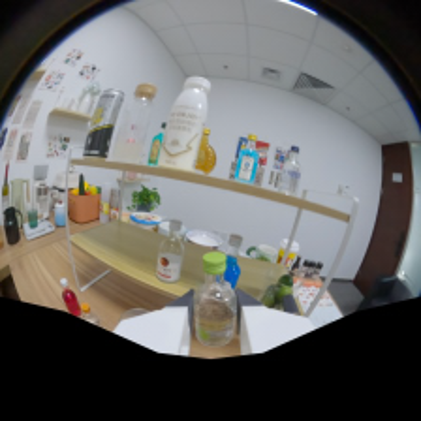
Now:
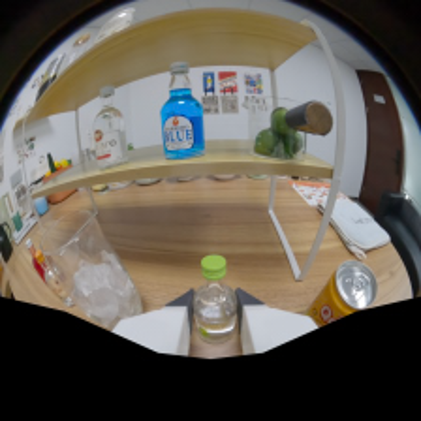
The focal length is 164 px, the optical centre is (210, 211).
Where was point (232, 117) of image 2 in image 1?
hidden
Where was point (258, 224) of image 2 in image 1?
hidden
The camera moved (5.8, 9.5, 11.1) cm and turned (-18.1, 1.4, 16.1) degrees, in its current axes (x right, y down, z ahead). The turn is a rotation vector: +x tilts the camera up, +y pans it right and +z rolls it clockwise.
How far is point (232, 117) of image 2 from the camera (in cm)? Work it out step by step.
Match in image 1: hidden, so can't triangulate
Depth ≈ 164.6 cm
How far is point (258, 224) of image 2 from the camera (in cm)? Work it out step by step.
Match in image 1: hidden, so can't triangulate
Depth ≈ 32.2 cm
